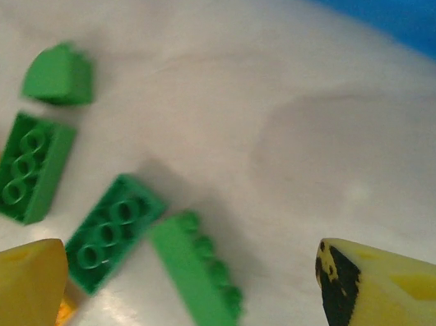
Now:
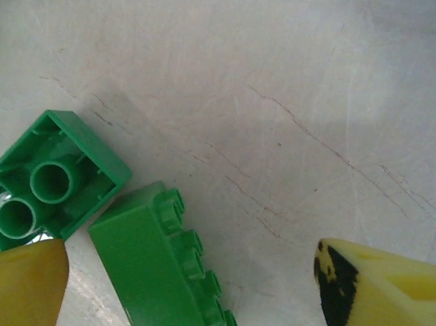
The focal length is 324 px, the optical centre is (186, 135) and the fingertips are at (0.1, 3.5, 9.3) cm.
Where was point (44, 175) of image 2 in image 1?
[119, 209]
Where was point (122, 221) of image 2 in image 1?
[165, 230]
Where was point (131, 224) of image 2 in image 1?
[168, 229]
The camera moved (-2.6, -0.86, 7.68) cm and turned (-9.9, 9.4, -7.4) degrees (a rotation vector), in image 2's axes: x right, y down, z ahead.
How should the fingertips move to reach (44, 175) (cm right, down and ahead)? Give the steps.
Same point in image 1: (119, 209)
Lens distortion: small
With the camera's turn undone = (119, 209) rotated by (9.9, -9.4, 7.4) degrees = (58, 141)
Parallax in y = 141 - 175 = -34 px
Pixels from centre = 141 - 135 = 6 px
Depth = (focal length · move down - pixels from centre · move ahead) / parallax = (324 · (-0.86) - 6 · 7.68) / (-34) = (-278.64 - 46.08) / (-34) = -324.72 / (-34) = 9.6 cm
Right of the camera = (x - centre x) · depth / focal length = (44 - 186) · 9.6 / 324 = -4.2 cm
Down from the camera = (y - centre y) · depth / focal length = (175 - 135) · 9.6 / 324 = 1.2 cm
From the fingertips = (right, down, depth) - fingertips = (-4.2, 1.2, 9.6) - (0.1, 3.5, 9.3) = (-4.3, -2.3, 0.3) cm
Would the fingertips close on that exact spot? no
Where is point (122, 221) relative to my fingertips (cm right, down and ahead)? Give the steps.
Same point in image 1: (165, 230)
Lens distortion: small
With the camera's turn undone = (165, 230) rotated by (9.9, -9.4, 7.4) degrees = (104, 166)
Parallax in y = 166 - 221 = -55 px
Pixels from centre = 166 - 135 = 31 px
Depth = (focal length · move down - pixels from centre · move ahead) / parallax = (324 · (-0.86) - 31 · 7.68) / (-55) = (-278.64 - 238.08) / (-55) = -516.72 / (-55) = 9.4 cm
Right of the camera = (x - centre x) · depth / focal length = (122 - 186) · 9.4 / 324 = -1.9 cm
Down from the camera = (y - centre y) · depth / focal length = (221 - 135) · 9.4 / 324 = 2.5 cm
From the fingertips = (right, down, depth) - fingertips = (-1.9, 2.5, 9.4) - (0.1, 3.5, 9.3) = (-2.0, -1.0, 0.1) cm
Would the fingertips close on that exact spot? maybe
